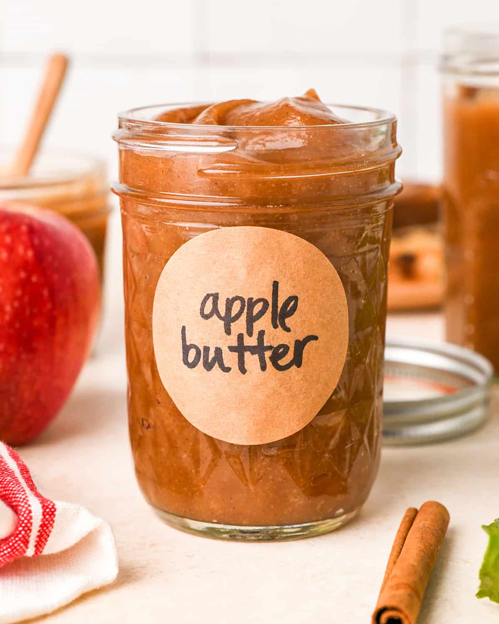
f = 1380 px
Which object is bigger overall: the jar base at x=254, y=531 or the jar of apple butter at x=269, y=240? the jar of apple butter
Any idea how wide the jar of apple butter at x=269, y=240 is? 6.1 cm
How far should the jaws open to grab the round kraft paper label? 5.1 cm
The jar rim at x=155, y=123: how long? 6.6 cm
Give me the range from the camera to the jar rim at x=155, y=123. 32.4 cm
